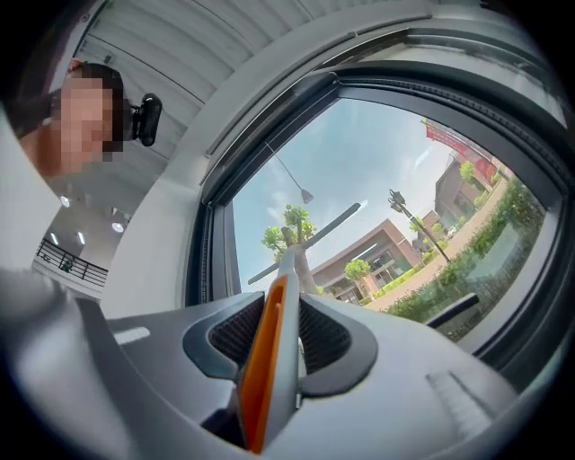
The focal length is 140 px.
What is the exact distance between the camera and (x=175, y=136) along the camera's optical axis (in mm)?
1004

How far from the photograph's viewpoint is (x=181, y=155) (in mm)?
735

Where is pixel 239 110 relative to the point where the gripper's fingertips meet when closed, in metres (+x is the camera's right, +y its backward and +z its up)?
(-0.366, -0.780, 1.017)

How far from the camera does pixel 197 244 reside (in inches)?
18.58

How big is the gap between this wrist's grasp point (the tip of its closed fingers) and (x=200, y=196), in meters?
0.75

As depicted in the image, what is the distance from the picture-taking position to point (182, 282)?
0.36 m

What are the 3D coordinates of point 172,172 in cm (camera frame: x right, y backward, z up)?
(-61.4, -59.3, 29.5)

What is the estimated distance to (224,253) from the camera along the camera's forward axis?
498 millimetres

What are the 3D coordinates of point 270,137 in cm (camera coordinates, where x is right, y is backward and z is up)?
(-5.4, -47.4, 35.1)

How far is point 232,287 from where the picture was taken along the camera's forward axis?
43.2 cm

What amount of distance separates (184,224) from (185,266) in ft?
0.65

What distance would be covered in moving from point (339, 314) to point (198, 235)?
58.3 centimetres

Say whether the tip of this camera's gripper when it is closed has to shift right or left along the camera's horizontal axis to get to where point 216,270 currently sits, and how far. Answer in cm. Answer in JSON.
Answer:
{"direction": "left", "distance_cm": 22.6}

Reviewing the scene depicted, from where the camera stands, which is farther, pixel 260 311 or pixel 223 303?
pixel 260 311

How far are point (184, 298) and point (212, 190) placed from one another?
466mm

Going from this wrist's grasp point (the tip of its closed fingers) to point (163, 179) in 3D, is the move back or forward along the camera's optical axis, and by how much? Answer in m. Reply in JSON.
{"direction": "forward", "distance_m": 0.410}

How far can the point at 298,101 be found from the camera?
416mm

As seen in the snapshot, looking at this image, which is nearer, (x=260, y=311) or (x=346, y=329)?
(x=346, y=329)

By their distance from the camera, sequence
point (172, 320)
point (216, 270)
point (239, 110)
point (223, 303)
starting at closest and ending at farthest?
point (172, 320)
point (223, 303)
point (216, 270)
point (239, 110)

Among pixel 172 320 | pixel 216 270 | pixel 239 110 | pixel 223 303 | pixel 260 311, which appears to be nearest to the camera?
pixel 172 320

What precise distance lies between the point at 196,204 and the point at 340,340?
76.2cm

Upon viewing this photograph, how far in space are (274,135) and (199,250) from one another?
52.9cm

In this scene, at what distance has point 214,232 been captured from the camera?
52.4 centimetres

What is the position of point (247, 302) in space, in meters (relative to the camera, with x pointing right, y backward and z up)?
(-0.025, -0.082, -0.051)

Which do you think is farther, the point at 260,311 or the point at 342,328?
the point at 260,311

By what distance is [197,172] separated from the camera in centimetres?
77.8

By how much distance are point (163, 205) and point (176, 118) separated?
3.879 ft
